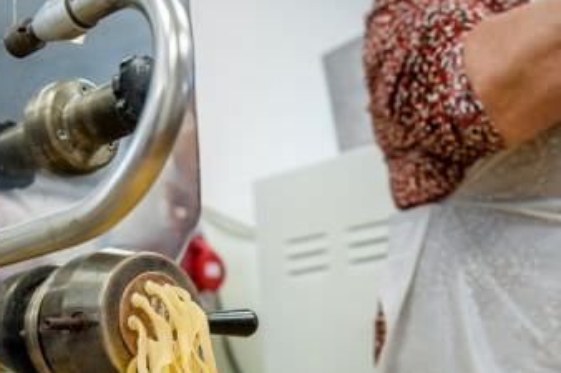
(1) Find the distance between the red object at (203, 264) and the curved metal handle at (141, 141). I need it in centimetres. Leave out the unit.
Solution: 77.2
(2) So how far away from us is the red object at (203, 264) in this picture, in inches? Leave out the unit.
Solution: 67.2
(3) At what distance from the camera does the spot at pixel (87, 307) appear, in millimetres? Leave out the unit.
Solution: 1018
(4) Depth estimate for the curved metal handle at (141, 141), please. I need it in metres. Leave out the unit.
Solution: 0.937
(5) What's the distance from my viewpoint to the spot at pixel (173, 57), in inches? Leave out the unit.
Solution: 37.2
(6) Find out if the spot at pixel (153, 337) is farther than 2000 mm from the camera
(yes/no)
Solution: no
